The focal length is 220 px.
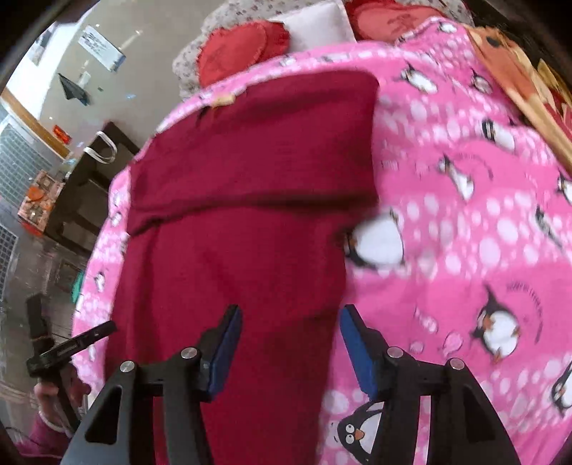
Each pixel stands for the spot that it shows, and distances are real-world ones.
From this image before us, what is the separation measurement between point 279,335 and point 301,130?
0.535 feet

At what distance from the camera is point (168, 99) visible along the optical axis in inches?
41.82

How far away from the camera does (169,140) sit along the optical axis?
30.3 cm

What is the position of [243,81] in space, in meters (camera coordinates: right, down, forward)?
(-0.083, -0.331, 0.321)

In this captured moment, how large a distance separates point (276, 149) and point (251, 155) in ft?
0.110

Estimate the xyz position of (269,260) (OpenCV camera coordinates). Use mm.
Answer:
(-14, 5, 170)

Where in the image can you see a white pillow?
(315, 28)

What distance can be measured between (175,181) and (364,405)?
0.319 m

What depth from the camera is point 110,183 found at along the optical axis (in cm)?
178.0

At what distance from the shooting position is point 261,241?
180 millimetres

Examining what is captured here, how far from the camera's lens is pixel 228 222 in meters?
0.208

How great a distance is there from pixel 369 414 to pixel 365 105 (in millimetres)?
226

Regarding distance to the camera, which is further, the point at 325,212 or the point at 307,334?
the point at 325,212

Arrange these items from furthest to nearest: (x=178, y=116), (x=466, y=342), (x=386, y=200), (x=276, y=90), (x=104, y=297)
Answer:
(x=178, y=116), (x=104, y=297), (x=276, y=90), (x=386, y=200), (x=466, y=342)

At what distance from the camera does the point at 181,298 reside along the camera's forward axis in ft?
0.655

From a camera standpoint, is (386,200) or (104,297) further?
(104,297)

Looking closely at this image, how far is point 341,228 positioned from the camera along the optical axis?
0.150 meters

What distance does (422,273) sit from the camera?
13.6 cm
